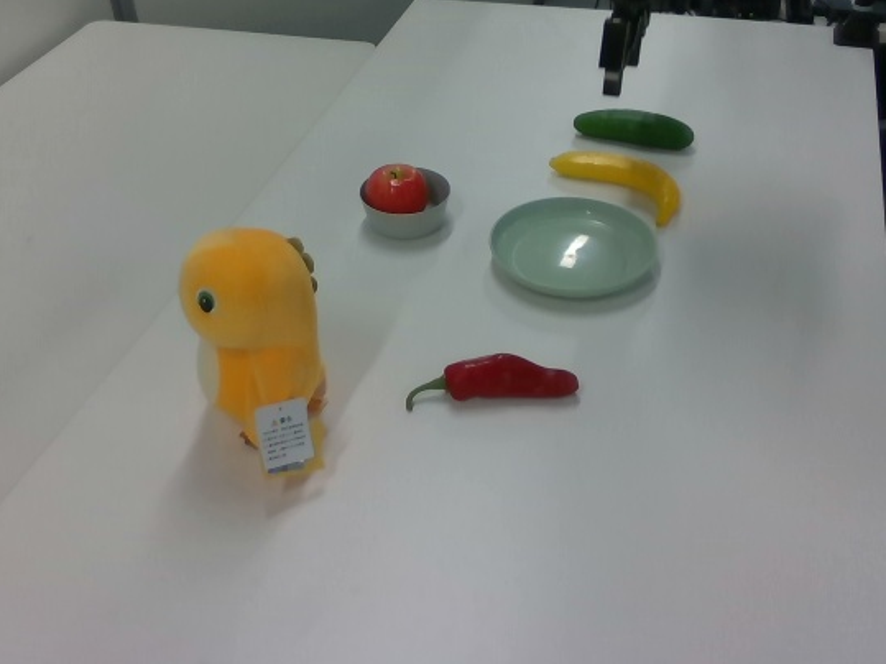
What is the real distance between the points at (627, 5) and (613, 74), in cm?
8.5
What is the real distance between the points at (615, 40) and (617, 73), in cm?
4.8
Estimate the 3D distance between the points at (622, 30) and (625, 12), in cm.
3.3
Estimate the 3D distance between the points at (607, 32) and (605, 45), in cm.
1.6
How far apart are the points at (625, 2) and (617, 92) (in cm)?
11.3
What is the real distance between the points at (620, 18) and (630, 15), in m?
0.016
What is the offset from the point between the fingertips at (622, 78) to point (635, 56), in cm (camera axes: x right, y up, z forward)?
2.3, 3.2, 2.2
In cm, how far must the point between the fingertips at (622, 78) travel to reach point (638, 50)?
4.9
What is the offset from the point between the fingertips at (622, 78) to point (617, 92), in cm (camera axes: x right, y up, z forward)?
-1.6, -2.6, -3.9
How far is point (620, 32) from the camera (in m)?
1.181
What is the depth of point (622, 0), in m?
1.191
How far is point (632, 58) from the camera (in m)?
1.312
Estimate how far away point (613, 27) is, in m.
1.182
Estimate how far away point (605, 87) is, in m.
1.243
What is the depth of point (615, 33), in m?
1.184
